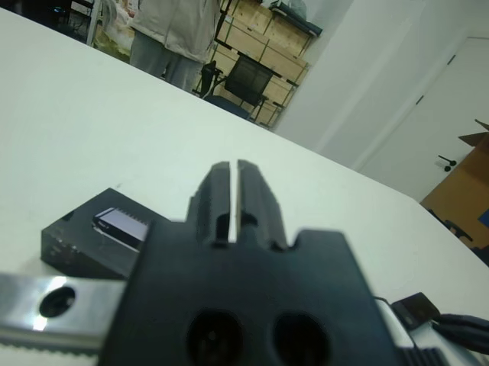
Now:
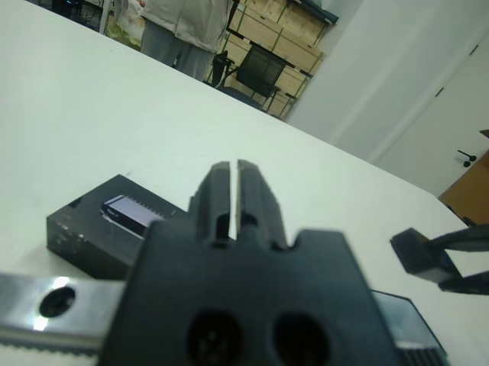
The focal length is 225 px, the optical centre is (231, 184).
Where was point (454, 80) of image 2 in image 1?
[434, 89]
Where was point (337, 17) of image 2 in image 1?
[321, 30]
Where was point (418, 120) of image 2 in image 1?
[400, 127]
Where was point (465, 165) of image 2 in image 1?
[446, 169]
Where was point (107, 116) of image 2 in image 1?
[97, 129]
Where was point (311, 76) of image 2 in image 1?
[297, 86]
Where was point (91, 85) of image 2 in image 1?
[80, 98]
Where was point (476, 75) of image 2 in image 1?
[454, 83]
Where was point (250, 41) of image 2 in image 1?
[238, 52]
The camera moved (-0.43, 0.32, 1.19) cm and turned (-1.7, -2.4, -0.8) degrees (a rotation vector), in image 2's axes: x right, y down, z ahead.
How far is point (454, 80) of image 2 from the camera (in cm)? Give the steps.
Match in image 1: (434, 89)
Lens distortion: too large to triangulate
Depth ~ 171.6 cm
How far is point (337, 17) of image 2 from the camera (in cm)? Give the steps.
Match in image 1: (321, 30)
Lens distortion: small
Corrected for the turn = (321, 30) rotated by (1.7, 2.4, 0.8) degrees = (336, 18)
Shift in x = 336 - 337 = -1 px, too small to triangulate
Depth ~ 184.6 cm
